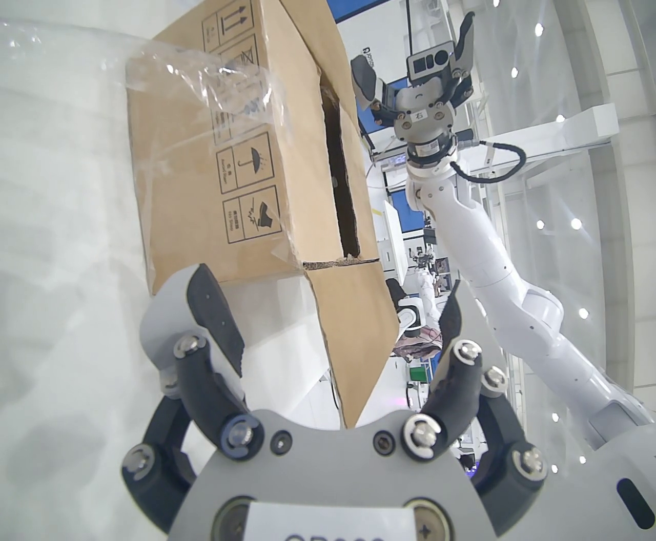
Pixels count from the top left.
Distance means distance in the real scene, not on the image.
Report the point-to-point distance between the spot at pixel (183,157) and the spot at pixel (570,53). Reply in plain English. Around 931.1 centimetres.
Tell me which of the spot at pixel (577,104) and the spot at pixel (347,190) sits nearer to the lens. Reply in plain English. That's the spot at pixel (347,190).
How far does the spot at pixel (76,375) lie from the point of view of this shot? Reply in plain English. That's 16.1 centimetres.
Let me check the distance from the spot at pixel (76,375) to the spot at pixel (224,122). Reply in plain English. The distance is about 21.5 centimetres.
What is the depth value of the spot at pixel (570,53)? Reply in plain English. The depth is 513.0 centimetres.
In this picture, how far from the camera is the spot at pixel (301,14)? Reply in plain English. Around 23.1 centimetres.
